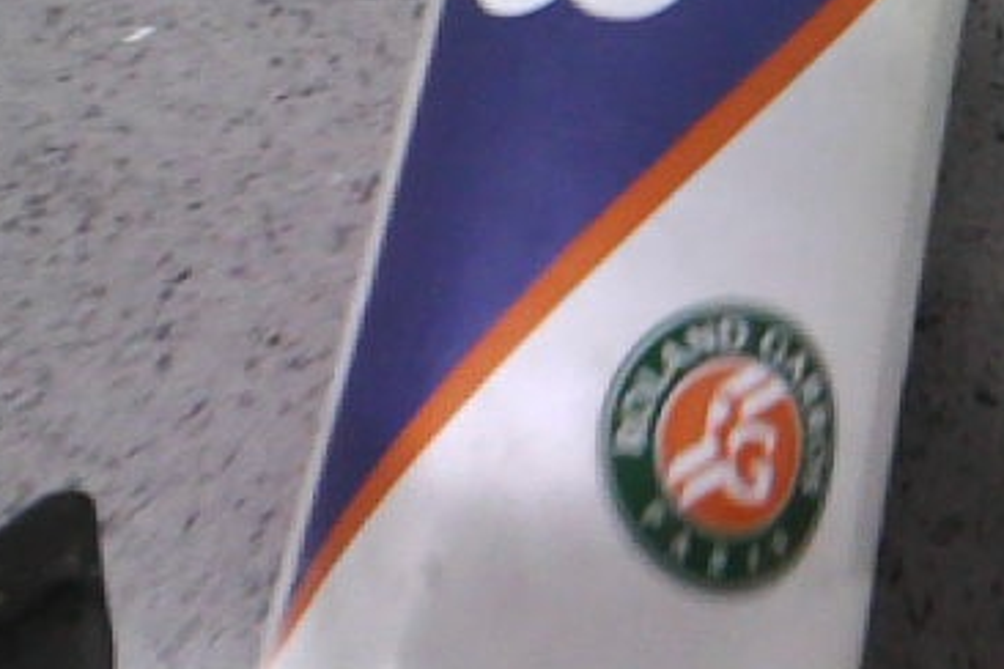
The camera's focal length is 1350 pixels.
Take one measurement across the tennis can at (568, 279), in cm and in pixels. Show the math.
Actual span ≈ 6.7 cm
Edge pixels: (370, 248), (909, 334)
Span in pixels = √((909 - 370)² + (334 - 248)²) = 546 px
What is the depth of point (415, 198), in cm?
16.4
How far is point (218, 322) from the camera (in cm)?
22.8
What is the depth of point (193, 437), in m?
0.224
